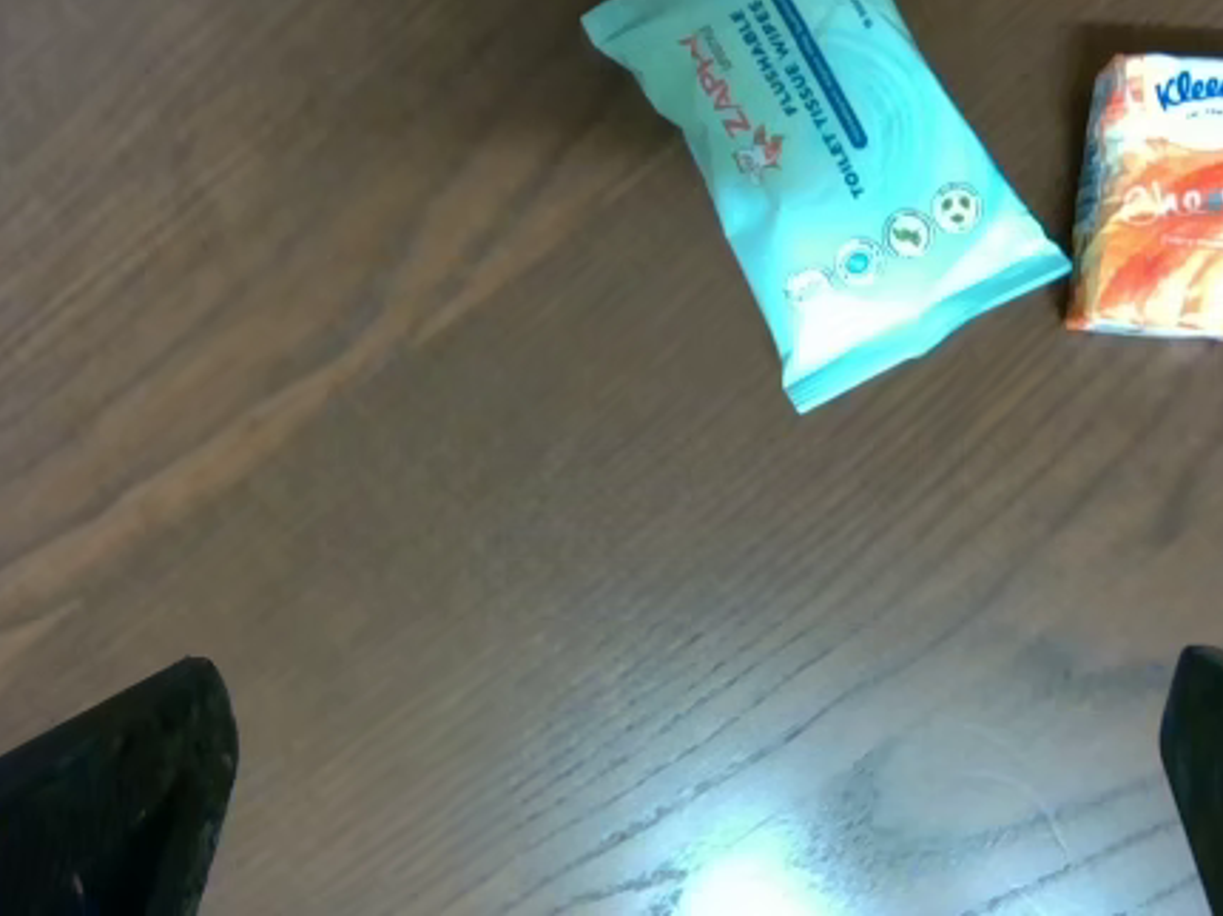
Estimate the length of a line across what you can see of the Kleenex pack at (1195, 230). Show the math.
Actual span ≈ 7.3 cm
Edges: (1188, 337), (1207, 59)
Span in the image = √((1207 - 1188)² + (337 - 59)²) = 279 px
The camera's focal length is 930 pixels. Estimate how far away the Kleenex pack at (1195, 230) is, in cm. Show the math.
Distance from the camera = focal length × actual span / span in the image = 930 × 7.3 / 279 = 24.3 cm
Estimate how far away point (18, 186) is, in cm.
30.4
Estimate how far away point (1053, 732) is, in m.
0.268
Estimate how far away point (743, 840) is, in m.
0.276
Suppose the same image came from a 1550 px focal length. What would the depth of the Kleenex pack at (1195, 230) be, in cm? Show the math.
Distance from the camera = focal length × actual span / span in the image = 1550 × 7.3 / 279 = 40.6 cm
